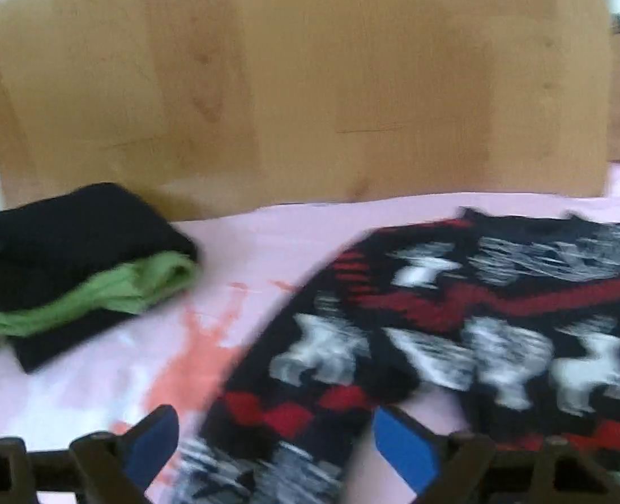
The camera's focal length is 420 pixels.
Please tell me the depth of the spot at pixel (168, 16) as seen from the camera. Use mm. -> 343 millimetres, roughly.
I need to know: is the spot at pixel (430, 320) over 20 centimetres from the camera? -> yep
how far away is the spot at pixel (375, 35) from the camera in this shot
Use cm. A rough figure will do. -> The depth is 38 centimetres.
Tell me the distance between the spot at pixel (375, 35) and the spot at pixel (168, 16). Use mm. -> It comes to 197 millimetres.
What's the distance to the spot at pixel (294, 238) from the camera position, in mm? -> It's about 397 millimetres away.
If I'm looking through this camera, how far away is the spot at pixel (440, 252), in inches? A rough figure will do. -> Roughly 12 inches.
